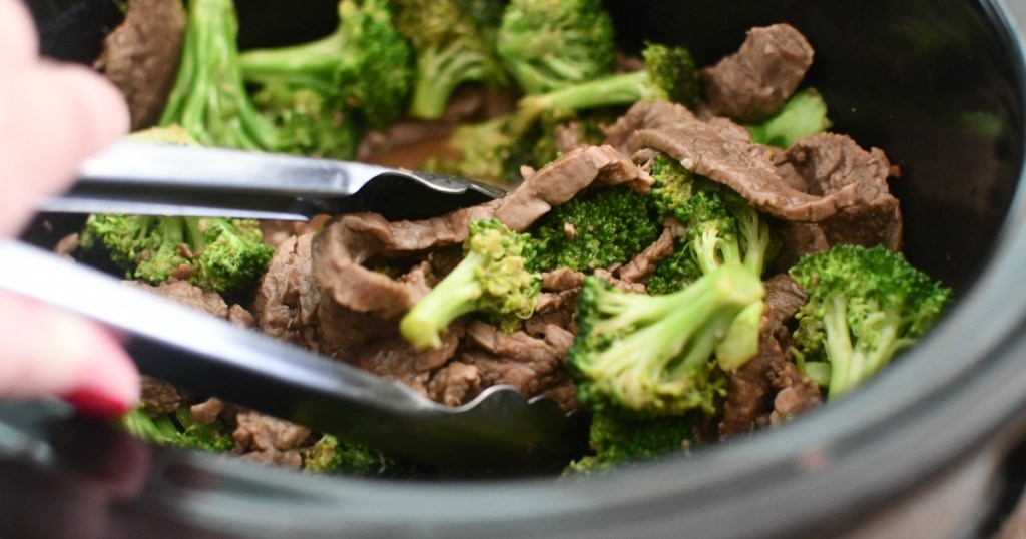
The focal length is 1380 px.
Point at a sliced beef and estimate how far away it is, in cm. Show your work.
Location: (776, 176)
Opposite edges: (620, 121), (899, 213)
Apparent size = √((899 − 620)² + (213 − 121)²) = 294 px
True size ≈ 8.6 cm
Depth = focal length × true size / apparent size = 1380 × 8.6 / 294 = 40.4 cm
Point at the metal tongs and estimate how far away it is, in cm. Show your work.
Location: (257, 185)
Opposite edges: (43, 202), (503, 194)
Apparent size = √((503 − 43)² + (202 − 194)²) = 460 px
True size ≈ 11.8 cm
Depth = focal length × true size / apparent size = 1380 × 11.8 / 460 = 35.4 cm
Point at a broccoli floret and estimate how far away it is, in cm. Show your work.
Location: (656, 342)
Opposite edges: (577, 383), (763, 289)
Apparent size = √((763 − 577)² + (383 − 289)²) = 208 px
True size ≈ 5.4 cm
Depth = focal length × true size / apparent size = 1380 × 5.4 / 208 = 35.8 cm
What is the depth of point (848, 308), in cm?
37.1
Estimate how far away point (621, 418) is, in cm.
35.5
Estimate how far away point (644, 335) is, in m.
0.354
